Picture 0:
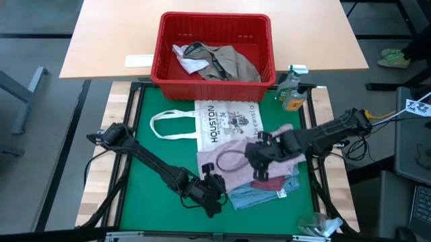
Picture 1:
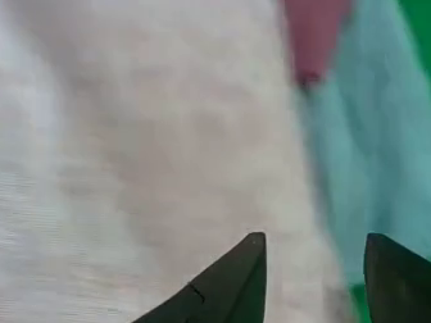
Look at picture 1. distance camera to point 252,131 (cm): 19.5
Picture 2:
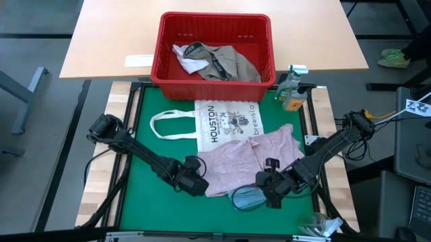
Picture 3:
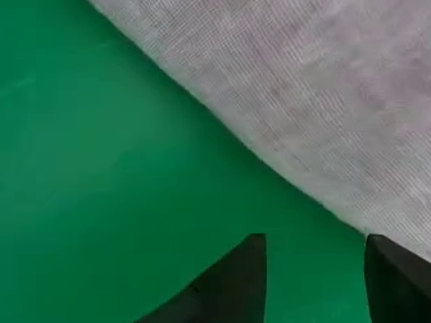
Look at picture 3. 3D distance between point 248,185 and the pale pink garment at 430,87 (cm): 7.2
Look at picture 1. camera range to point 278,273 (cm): 17.7
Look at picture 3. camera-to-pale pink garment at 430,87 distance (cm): 13.5
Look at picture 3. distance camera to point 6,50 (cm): 14.8
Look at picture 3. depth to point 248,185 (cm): 15.2
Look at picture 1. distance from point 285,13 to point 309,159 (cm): 8.1
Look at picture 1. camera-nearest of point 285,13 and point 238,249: point 238,249
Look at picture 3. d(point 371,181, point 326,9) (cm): 5.9
